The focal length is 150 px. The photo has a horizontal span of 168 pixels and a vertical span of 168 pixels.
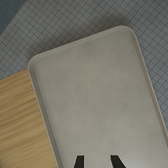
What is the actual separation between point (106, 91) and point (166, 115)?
0.11m

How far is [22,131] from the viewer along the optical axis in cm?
27.9

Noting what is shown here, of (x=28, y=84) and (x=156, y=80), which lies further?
(x=28, y=84)

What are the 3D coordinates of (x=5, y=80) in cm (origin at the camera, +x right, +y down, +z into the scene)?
(-14.9, -0.7, 28.2)

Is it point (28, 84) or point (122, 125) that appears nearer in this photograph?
point (122, 125)

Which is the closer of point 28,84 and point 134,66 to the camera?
point 134,66

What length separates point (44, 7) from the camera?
0.27 m

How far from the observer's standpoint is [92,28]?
0.857 ft

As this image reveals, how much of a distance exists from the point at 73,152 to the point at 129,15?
0.846 feet

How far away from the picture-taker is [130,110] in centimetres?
25.0

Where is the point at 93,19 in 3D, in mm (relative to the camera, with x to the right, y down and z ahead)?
(16, -114, 261)

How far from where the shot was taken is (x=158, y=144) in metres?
0.24

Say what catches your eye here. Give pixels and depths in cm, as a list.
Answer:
- tray [101, 103]: 25.6 cm

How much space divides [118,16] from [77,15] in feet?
0.24

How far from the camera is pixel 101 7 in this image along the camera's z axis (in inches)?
10.19

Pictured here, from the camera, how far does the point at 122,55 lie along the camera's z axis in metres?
0.25

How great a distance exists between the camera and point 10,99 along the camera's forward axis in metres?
0.28

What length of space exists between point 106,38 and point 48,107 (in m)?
0.16
